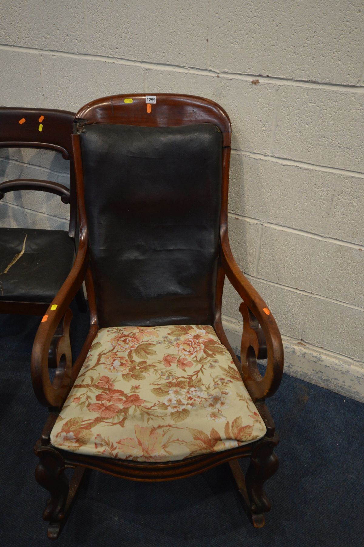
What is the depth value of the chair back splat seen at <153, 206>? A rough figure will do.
approx. 165 cm
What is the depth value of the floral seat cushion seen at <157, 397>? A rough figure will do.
approx. 150 cm
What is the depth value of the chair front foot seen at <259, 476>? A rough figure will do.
approx. 150 cm
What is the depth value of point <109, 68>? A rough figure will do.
approx. 183 cm
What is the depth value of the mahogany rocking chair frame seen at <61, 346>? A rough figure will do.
approx. 149 cm
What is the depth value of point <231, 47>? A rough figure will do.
approx. 164 cm
